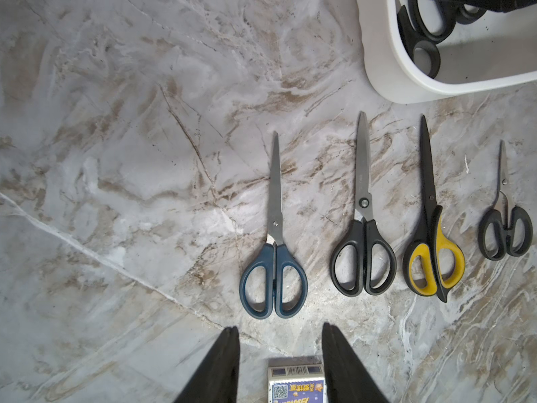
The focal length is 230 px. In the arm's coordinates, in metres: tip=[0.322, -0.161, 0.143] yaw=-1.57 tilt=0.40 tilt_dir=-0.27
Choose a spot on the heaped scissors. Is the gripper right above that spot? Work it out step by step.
Heaped scissors: pixel (273, 258)
Spot straight below the gripper: (269, 253)
Offset right in the picture ≈ 0.004 m
Offset up in the picture ≈ -0.005 m
Picture right, in the arm's axes = (cos(yaw), sin(yaw)) = (cos(-1.57), sin(-1.57)) = (0.001, -1.000)
Picture up, in the arm's axes = (-sin(yaw), cos(yaw)) = (1.000, 0.001)
Move = offset right × picture right + offset up × picture up = 0.004 × (0.001, -1.000) + (-0.005) × (1.000, 0.001) = (-0.005, -0.004) m
Goal = tip + move = (0.322, -0.161) + (-0.005, -0.004) = (0.317, -0.165) m
Length of the move = √((-0.005)² + (-0.004)²) = 0.006 m
Lined up (within 0.02 m)? 0.006 < 0.02, so yes
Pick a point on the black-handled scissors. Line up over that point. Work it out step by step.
Black-handled scissors: pixel (515, 213)
Spot straight below the gripper: (269, 253)
Offset right in the picture ≈ 0.258 m
Offset up in the picture ≈ 0.032 m
Picture right, in the arm's axes = (cos(yaw), sin(yaw)) = (cos(-1.57), sin(-1.57)) = (0.001, -1.000)
Picture up, in the arm's axes = (-sin(yaw), cos(yaw)) = (1.000, 0.001)
Move = offset right × picture right + offset up × picture up = 0.258 × (0.001, -1.000) + 0.032 × (1.000, 0.001) = (0.032, -0.258) m
Goal = tip + move = (0.322, -0.161) + (0.032, -0.258) = (0.354, -0.419) m
Length of the move = √(0.032² + (-0.258)²) = 0.260 m
Lined up to begin with (within 0.02 m)? 0.260 ≥ 0.02, so no
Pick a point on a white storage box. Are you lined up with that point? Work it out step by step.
White storage box: pixel (513, 48)
Spot straight below the gripper: (269, 253)
Offset right in the picture ≈ 0.239 m
Offset up in the picture ≈ 0.184 m
Picture right, in the arm's axes = (cos(yaw), sin(yaw)) = (cos(-1.57), sin(-1.57)) = (0.001, -1.000)
Picture up, in the arm's axes = (-sin(yaw), cos(yaw)) = (1.000, 0.001)
Move = offset right × picture right + offset up × picture up = 0.239 × (0.001, -1.000) + 0.184 × (1.000, 0.001) = (0.184, -0.239) m
Goal = tip + move = (0.322, -0.161) + (0.184, -0.239) = (0.506, -0.400) m
Length of the move = √(0.184² + (-0.239)²) = 0.302 m
Lined up (within 0.02 m)? 0.302 ≥ 0.02, so no
